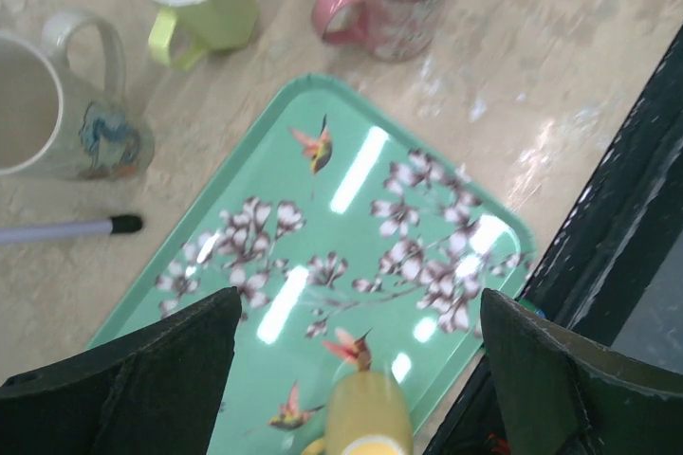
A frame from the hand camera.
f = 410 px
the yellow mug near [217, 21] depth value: 33.0 cm.
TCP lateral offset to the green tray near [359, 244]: Left 1.4 cm.
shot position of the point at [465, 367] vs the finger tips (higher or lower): Lower.
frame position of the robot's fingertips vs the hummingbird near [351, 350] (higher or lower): Higher.
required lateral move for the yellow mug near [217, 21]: Left.
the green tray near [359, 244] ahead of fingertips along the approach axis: 18.2 cm.
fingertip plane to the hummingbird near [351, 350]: 10.3 cm.
